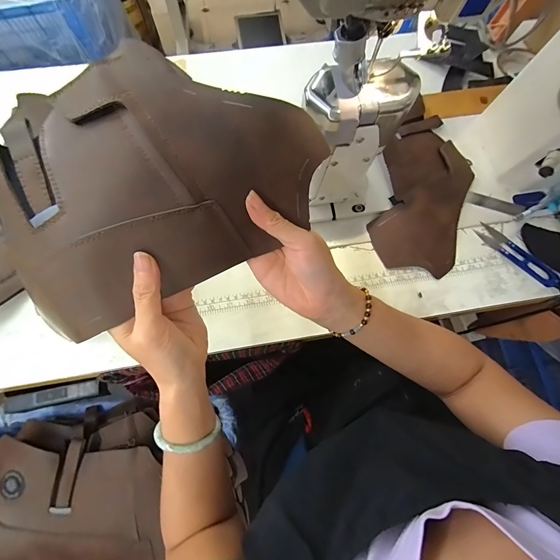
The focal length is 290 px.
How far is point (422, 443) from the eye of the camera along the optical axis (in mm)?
257

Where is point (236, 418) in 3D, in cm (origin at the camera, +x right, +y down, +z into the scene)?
(-7.2, 22.8, 48.9)

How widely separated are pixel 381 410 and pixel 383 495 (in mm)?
101

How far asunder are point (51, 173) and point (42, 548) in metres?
0.490

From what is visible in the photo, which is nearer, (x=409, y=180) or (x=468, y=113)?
(x=409, y=180)

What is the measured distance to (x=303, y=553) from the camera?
0.652 ft

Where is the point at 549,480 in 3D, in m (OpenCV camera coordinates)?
(0.178, 0.132, 0.195)

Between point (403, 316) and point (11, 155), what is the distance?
0.360 meters

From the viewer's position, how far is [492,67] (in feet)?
1.633

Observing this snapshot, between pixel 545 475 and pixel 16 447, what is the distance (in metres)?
0.576

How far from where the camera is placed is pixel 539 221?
0.412 meters

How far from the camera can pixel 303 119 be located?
0.736 feet

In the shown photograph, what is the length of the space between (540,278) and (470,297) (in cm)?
9.8

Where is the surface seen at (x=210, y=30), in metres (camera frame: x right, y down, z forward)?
(-0.377, -1.363, 1.572)

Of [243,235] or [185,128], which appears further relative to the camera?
[243,235]

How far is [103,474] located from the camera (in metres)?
0.401

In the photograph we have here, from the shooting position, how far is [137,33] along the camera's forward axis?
125.9cm

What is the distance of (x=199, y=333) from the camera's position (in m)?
0.261

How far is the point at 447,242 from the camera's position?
0.394 metres

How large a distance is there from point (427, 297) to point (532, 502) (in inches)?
9.13

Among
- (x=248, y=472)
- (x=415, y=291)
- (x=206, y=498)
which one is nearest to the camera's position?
(x=206, y=498)

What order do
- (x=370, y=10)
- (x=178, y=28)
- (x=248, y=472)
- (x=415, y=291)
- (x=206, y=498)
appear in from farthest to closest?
(x=178, y=28) > (x=248, y=472) > (x=415, y=291) > (x=206, y=498) > (x=370, y=10)

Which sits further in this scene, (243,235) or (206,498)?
(206,498)
